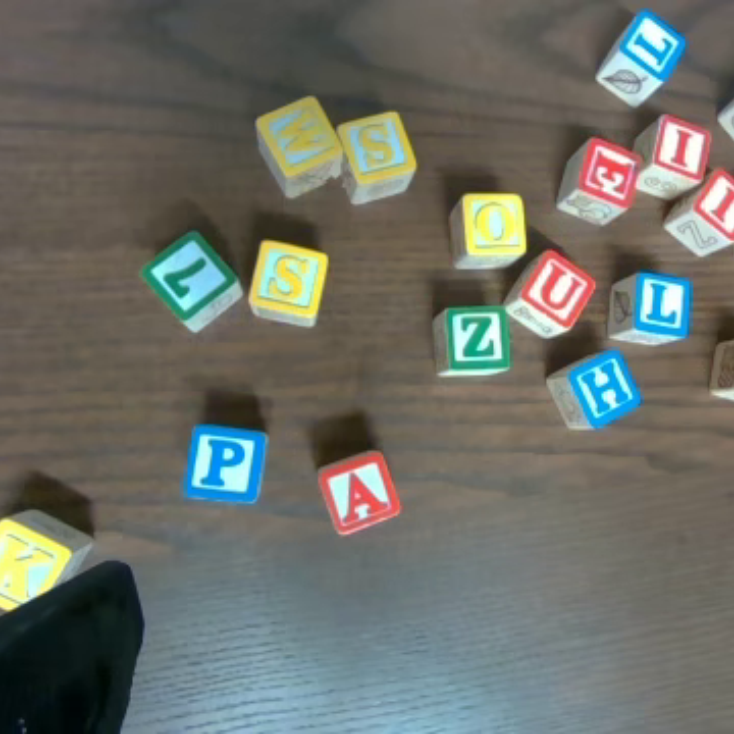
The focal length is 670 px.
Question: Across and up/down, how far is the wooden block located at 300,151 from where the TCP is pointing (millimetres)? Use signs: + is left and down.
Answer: [69, -28]

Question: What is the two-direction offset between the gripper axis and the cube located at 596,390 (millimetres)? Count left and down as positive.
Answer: [-69, 79]

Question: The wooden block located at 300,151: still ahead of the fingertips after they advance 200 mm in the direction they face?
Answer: Yes

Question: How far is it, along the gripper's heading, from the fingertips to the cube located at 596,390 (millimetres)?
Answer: 212

